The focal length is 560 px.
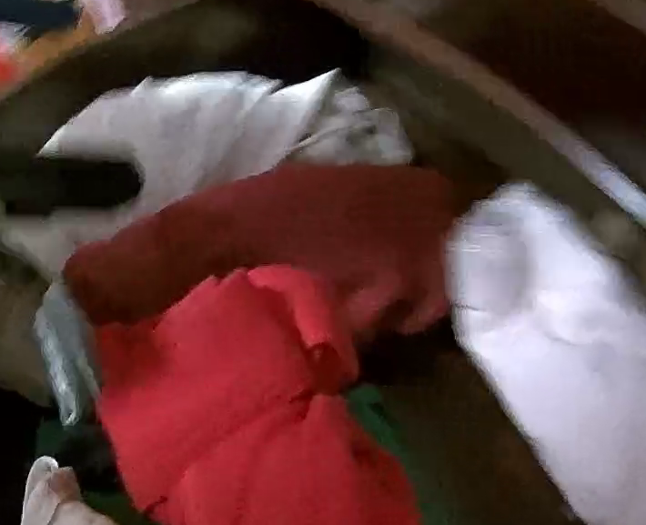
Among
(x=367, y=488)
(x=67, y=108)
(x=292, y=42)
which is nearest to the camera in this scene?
(x=367, y=488)

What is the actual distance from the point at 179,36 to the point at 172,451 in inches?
7.50

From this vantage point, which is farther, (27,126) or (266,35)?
(266,35)

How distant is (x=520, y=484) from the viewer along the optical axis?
164 millimetres

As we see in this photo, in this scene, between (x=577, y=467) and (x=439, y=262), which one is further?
(x=439, y=262)

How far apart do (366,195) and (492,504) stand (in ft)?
0.364

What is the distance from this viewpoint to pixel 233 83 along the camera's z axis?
22.4cm

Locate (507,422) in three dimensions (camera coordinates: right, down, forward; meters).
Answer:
(0.063, 0.052, 0.177)

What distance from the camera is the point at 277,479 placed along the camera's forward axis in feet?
0.334

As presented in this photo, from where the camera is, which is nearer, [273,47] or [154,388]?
[154,388]

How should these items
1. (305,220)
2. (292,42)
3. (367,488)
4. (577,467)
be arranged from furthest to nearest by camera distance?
(292,42), (305,220), (577,467), (367,488)

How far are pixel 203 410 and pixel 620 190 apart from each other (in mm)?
96

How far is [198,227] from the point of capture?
0.177 metres

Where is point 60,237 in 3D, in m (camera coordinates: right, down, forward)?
(-0.092, -0.013, 0.183)

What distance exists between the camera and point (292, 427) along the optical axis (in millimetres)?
109

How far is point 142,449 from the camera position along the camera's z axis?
11.1 centimetres

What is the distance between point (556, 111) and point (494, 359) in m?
0.097

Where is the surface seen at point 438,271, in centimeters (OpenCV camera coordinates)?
(3.8, 0.2, 18.5)

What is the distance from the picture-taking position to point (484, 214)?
20.1 centimetres

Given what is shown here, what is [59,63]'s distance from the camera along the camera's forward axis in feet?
0.679

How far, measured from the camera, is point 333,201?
0.612 ft

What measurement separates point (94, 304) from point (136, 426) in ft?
0.200

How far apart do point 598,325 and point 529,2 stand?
122mm
